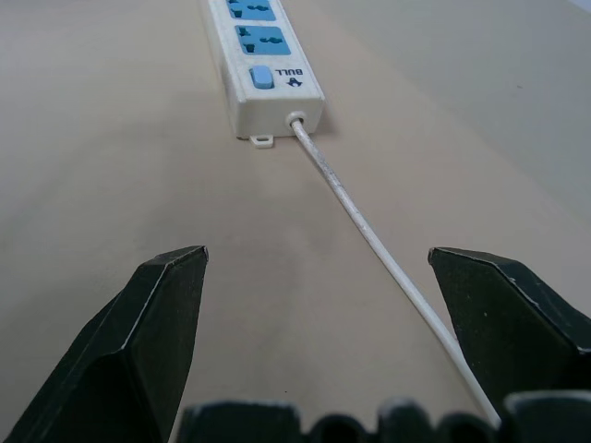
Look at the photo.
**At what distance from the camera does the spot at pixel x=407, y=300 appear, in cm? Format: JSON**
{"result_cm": 21.2}

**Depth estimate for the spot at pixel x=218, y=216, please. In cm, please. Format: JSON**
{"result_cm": 21.6}

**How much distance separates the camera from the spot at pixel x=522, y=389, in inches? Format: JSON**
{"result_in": 2.7}

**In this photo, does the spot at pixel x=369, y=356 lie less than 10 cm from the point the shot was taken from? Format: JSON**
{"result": false}

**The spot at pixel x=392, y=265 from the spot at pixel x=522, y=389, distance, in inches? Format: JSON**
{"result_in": 6.1}

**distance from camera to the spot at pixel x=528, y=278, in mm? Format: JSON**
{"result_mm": 72}

